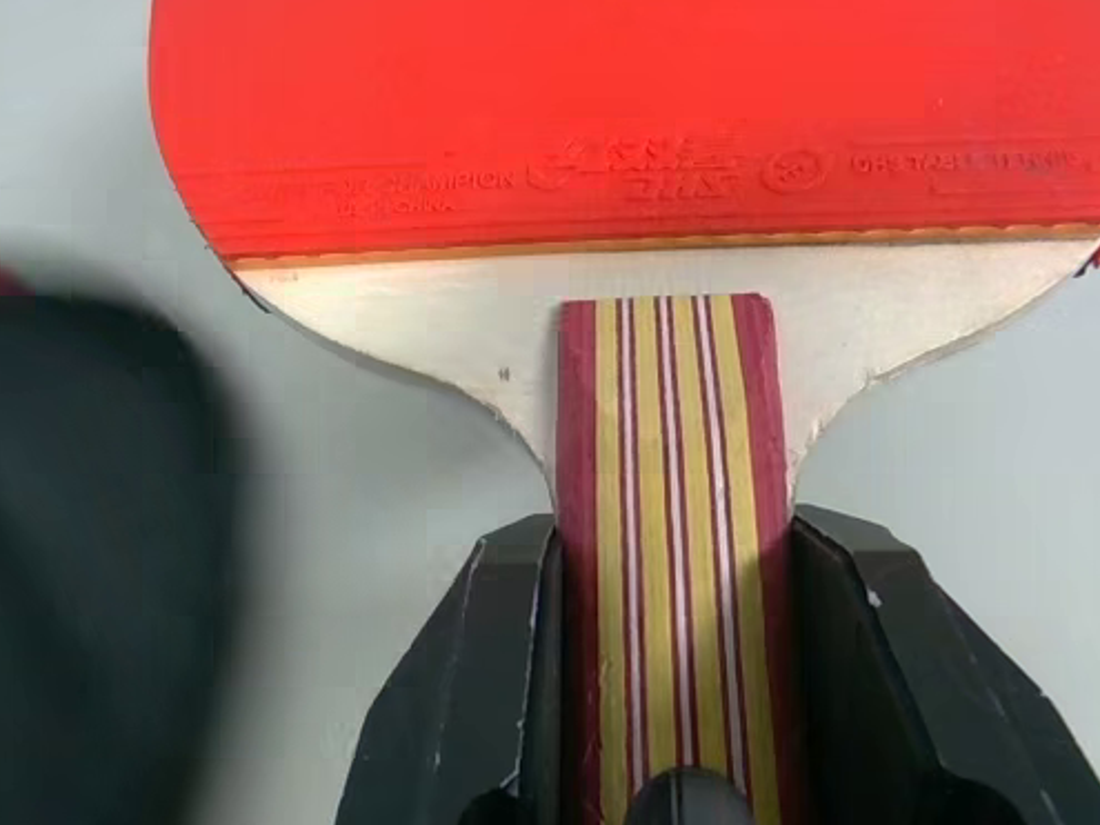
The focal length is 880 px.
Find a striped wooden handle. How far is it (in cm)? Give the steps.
Location: (674, 503)
Endpoints: (574, 642), (789, 630)
Apparent size = sqrt((789 - 574)^2 + (642 - 630)^2) = 215 px
Real size ≈ 2.1 cm
Distance = focal length * real size / apparent size = 880 * 2.1 / 215 = 8.6 cm
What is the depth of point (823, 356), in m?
0.106
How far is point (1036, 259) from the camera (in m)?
0.111
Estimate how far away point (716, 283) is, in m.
0.110
